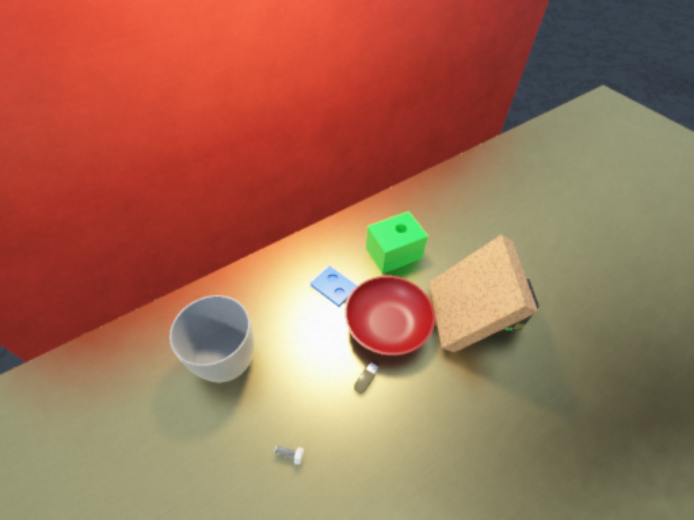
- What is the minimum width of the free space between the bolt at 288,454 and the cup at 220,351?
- 10.3cm.
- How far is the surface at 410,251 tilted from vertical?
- 1°.
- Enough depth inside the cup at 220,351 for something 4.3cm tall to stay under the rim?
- Yes.
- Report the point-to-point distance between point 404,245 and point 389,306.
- 9.5cm.
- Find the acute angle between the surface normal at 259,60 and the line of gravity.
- 90°.
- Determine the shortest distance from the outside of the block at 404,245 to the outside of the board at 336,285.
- 4.7cm.
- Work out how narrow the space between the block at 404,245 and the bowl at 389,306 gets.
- 2.5cm.
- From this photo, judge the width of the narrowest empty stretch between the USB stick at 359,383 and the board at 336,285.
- 9.9cm.
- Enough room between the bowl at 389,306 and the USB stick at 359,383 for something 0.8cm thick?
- Yes.
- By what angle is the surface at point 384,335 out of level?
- 1°.
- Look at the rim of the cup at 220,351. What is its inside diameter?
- 9.3cm.
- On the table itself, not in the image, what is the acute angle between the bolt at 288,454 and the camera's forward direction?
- 78°.
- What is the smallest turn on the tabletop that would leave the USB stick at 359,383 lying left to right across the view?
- 56°.
